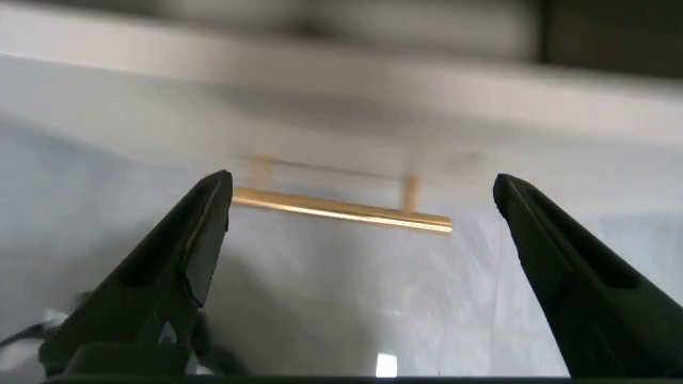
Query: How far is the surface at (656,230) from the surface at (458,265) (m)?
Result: 0.367 meters
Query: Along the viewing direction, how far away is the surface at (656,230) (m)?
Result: 0.627 meters
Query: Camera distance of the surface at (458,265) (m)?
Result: 0.618 meters
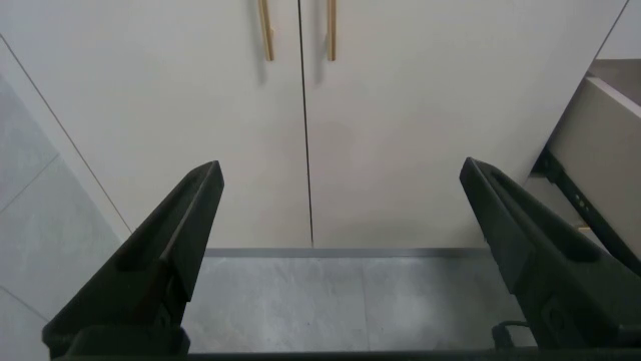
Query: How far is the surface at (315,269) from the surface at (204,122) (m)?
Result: 0.458 meters
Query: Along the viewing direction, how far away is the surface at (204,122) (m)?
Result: 0.509 meters
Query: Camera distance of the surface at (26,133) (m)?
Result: 0.501 meters
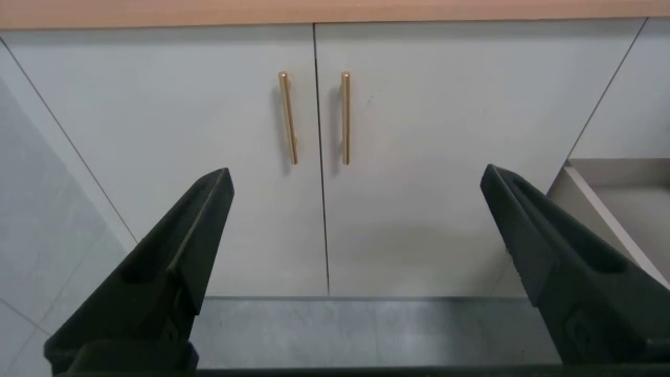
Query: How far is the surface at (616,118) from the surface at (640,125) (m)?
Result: 0.045 meters
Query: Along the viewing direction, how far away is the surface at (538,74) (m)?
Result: 0.448 meters
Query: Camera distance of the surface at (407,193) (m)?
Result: 0.599 meters
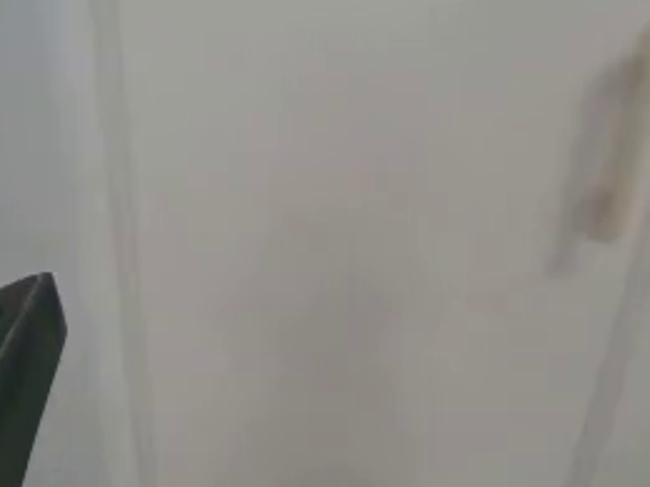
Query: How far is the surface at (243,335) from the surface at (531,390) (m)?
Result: 0.239 meters
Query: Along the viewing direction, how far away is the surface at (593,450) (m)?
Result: 0.681 meters
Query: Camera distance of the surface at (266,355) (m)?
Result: 0.680 meters
